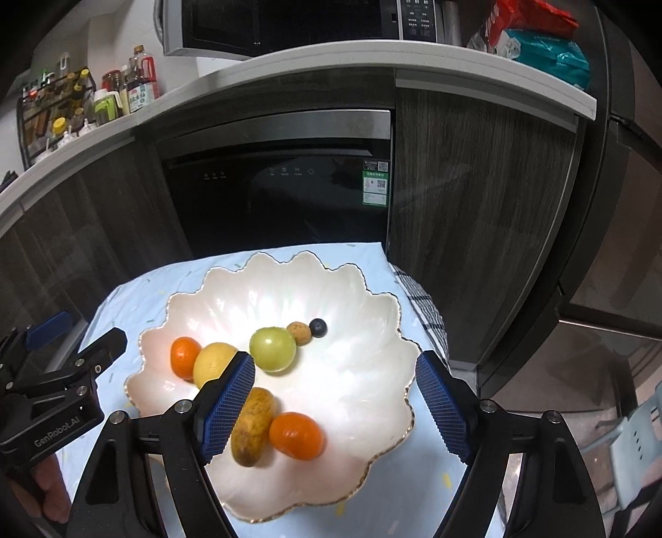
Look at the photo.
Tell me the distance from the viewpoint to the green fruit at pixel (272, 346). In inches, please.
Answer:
Approximately 9.2 in
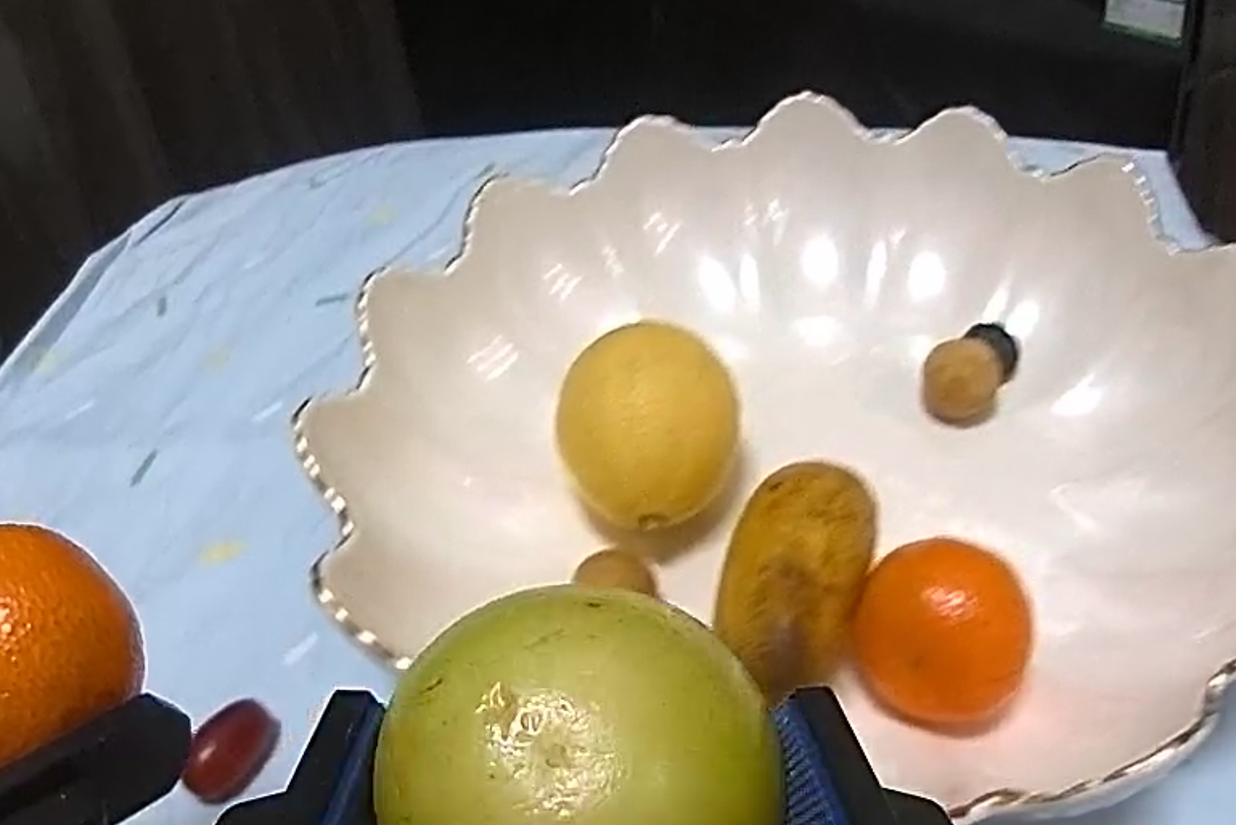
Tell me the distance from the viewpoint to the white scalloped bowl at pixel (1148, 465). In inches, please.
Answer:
Approximately 10.3 in
